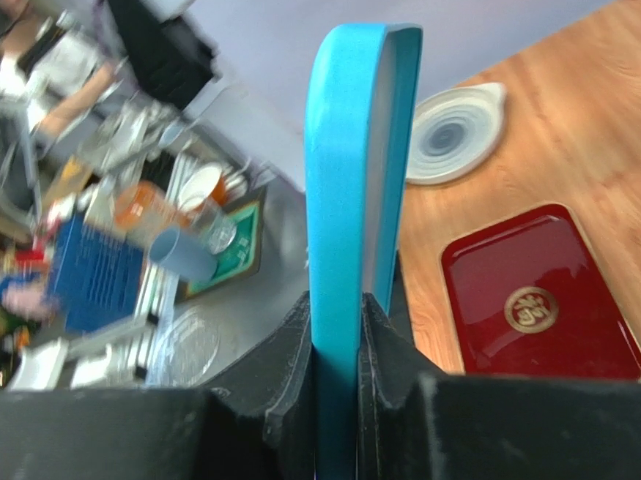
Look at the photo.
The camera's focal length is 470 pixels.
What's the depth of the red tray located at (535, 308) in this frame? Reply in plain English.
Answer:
It's 510mm away.
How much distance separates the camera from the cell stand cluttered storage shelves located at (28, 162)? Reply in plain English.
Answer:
About 726mm from the camera.
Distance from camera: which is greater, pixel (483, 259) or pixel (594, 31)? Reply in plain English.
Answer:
Looks like pixel (594, 31).
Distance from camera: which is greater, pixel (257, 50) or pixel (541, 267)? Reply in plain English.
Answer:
It would be pixel (257, 50).
